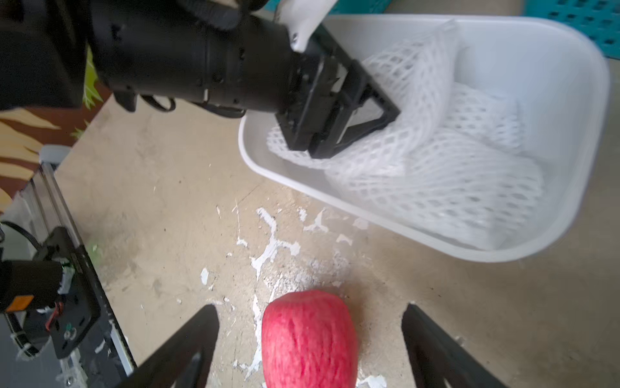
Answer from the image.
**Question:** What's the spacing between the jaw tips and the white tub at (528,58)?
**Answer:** 22.2 cm

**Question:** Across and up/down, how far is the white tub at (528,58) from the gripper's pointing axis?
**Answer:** 15.8 cm right, 9.9 cm up

